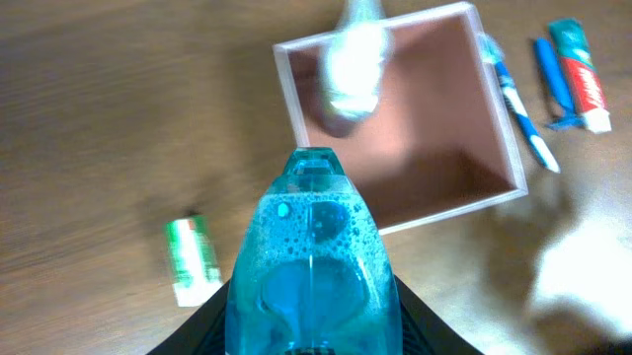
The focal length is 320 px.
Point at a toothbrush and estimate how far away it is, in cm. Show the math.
Pixel: (540, 148)
Endpoints: (481, 33), (549, 168)
Apparent span = sqrt((549 - 481)^2 + (168 - 33)^2) = 151 px
True span ≈ 18.9 cm
Distance from the camera = focal length * true span / apparent span = 320 * 18.9 / 151 = 40.1 cm
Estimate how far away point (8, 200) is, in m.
0.373
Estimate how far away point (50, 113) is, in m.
0.381
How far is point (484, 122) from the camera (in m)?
0.342
